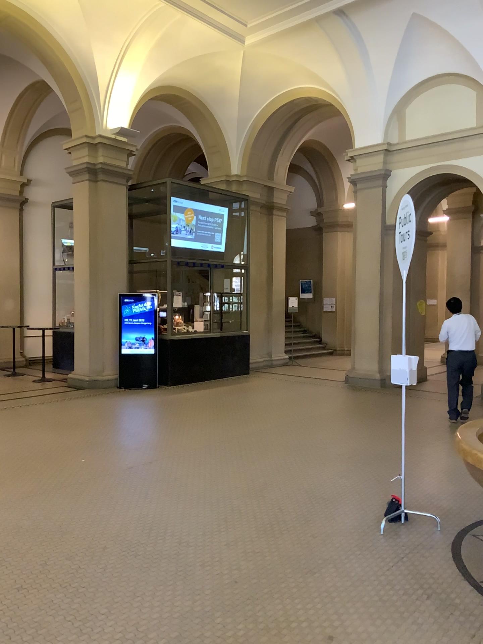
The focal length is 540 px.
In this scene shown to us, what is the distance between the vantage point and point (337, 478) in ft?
16.0

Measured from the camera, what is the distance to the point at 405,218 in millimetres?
4141

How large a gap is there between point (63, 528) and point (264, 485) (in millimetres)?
1725

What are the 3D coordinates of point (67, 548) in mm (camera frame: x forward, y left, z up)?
(3555, 1146, -1551)

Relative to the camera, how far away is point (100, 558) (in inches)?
135

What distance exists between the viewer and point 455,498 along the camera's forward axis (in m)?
4.46

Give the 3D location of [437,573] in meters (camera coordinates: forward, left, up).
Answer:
(3.27, -1.21, -1.58)

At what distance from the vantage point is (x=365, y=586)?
10.2ft

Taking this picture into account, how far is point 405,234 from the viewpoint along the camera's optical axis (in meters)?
4.17

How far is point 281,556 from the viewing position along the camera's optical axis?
11.4ft

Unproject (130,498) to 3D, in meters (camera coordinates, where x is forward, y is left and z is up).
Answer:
(4.44, 0.91, -1.52)

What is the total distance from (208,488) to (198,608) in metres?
1.80

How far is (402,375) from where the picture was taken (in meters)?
3.95

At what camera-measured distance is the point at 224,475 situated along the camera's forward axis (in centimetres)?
499
